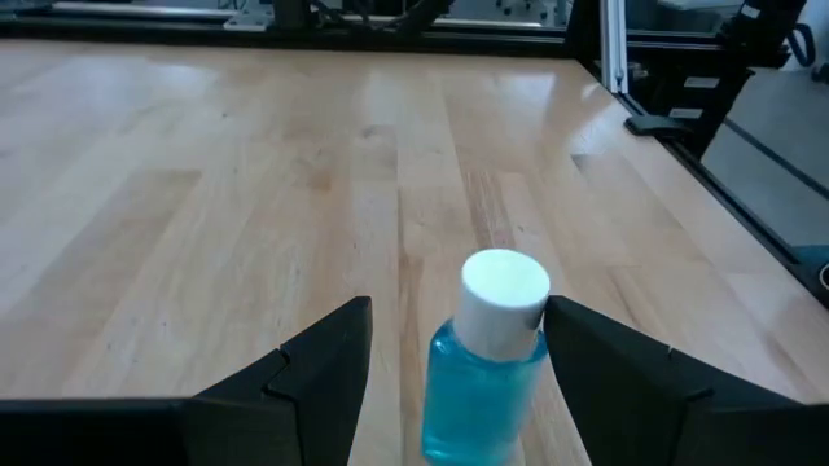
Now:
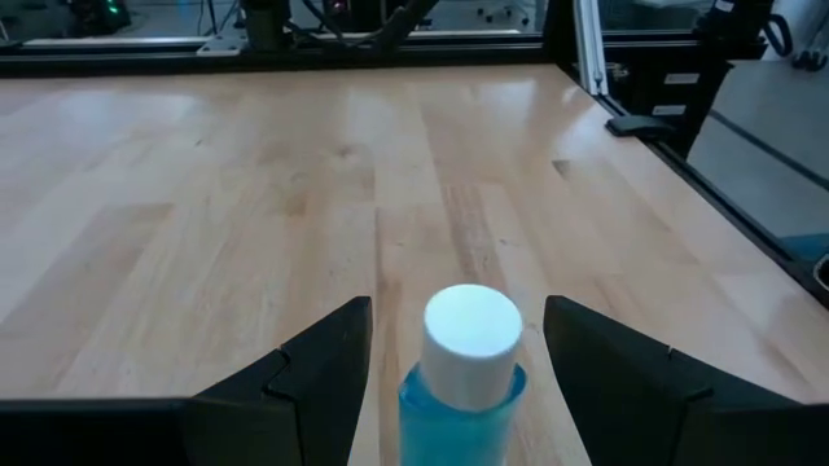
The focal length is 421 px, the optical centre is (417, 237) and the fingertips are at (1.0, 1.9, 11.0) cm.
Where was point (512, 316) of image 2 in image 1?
[541, 277]
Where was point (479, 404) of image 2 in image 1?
[506, 355]
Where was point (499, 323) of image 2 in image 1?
[529, 280]
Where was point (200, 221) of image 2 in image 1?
[228, 190]
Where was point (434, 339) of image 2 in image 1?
[468, 288]
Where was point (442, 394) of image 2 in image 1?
[471, 343]
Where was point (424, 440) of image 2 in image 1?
[450, 389]
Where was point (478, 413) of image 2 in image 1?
[504, 364]
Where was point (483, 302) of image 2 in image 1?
[516, 264]
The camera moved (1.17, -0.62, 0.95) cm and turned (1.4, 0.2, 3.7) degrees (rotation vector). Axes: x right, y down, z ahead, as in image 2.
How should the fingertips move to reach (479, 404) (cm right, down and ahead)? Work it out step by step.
Match in image 1: (506, 355)
Lens distortion: small
Corrected for the turn = (506, 355) rotated by (-1.4, -0.2, -3.7) degrees = (513, 360)
Disparity in y = 360 − 404 = -44 px
Pixels from centre = 360 − 237 = 123 px
Depth = (focal length × move down − pixels from centre × move ahead) ÷ disparity = (421 × (-0.62) − 123 × 0.95) ÷ (-44) = (-261.02 − 116.85) ÷ (-44) = -377.87 ÷ (-44) = 8.6 cm
Right of the camera = (x − centre x) × depth ÷ focal length = (479 − 417) × 8.6 ÷ 421 = 1.3 cm
Down from the camera = (y − centre y) × depth ÷ focal length = (404 − 237) × 8.6 ÷ 421 = 3.4 cm
Offset = (right, down, depth) − fingertips = (1.3, 3.4, 8.6) − (1.0, 1.9, 11.0) = (0.3, 1.5, -2.4) cm
Between the fingers? maybe
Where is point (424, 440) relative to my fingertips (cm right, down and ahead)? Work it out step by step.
Match in image 1: (450, 389)
Lens distortion: small
Corrected for the turn = (450, 389) rotated by (-1.4, -0.2, -3.7) degrees = (459, 398)
Disparity in y = 398 − 440 = -42 px
Pixels from centre = 398 − 237 = 161 px
Depth = (focal length × move down − pixels from centre × move ahead) ÷ disparity = (421 × (-0.62) − 161 × 0.95) ÷ (-42) = (-261.02 − 152.95) ÷ (-42) = -413.97 ÷ (-42) = 9.9 cm
Right of the camera = (x − centre x) × depth ÷ focal length = (424 − 417) × 9.9 ÷ 421 = 0.2 cm
Down from the camera = (y − centre y) × depth ÷ focal length = (440 − 237) × 9.9 ÷ 421 = 4.8 cm
Offset = (right, down, depth) − fingertips = (0.2, 4.8, 9.9) − (1.0, 1.9, 11.0) = (-0.8, 2.9, -1.1) cm
Between the fingers? no
